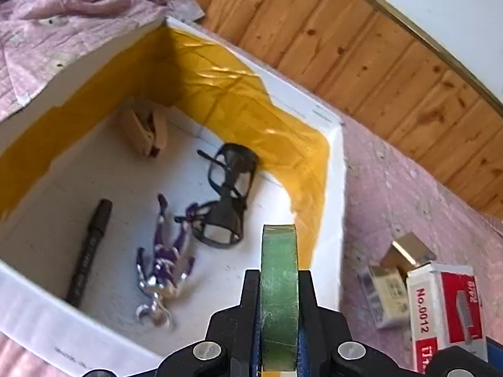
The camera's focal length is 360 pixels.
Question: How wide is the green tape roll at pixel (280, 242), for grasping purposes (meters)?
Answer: 0.010 meters or so.

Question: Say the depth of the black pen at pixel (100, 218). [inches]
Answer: The black pen at pixel (100, 218) sits about 10.6 inches away.

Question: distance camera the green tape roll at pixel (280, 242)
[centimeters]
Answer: Maybe 10.5 centimeters.

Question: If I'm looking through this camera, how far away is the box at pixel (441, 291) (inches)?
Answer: Looks like 4.9 inches.

